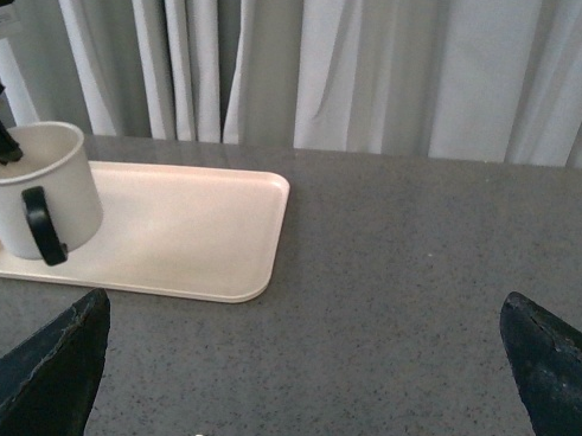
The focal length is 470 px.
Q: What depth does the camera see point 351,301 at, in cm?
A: Its depth is about 44.0 centimeters.
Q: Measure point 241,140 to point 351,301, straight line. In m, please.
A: roughly 0.351 meters
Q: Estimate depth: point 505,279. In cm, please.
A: Estimated at 46.9 centimeters.
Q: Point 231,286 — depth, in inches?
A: The depth is 17.8 inches.
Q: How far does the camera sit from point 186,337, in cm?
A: That's 40.1 centimeters.
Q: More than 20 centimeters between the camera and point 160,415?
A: Yes
